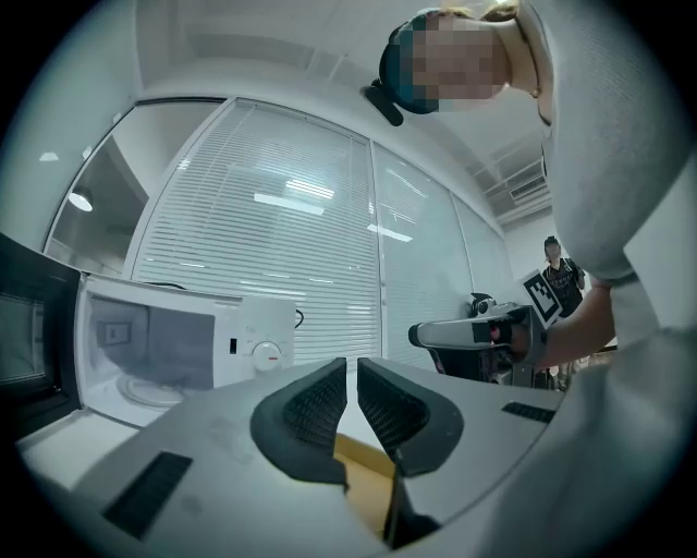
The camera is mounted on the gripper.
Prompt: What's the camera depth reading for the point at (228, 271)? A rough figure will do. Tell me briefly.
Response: Approximately 53cm.

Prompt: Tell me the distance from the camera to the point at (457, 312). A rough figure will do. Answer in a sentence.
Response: It's 111cm away.

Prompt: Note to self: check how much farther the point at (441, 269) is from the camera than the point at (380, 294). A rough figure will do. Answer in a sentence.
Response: My estimate is 31cm.

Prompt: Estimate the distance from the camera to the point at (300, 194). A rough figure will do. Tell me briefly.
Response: 74cm, roughly.

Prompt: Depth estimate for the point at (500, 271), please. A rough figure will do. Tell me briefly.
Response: Estimated at 188cm.

